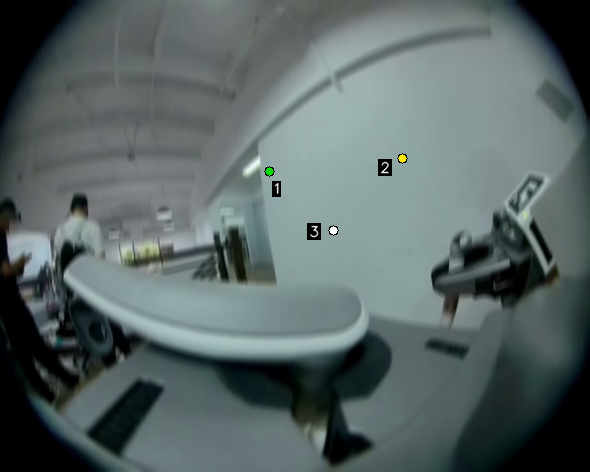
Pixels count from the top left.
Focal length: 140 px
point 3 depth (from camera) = 916mm
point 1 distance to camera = 1287mm
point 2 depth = 557mm
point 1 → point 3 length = 873mm
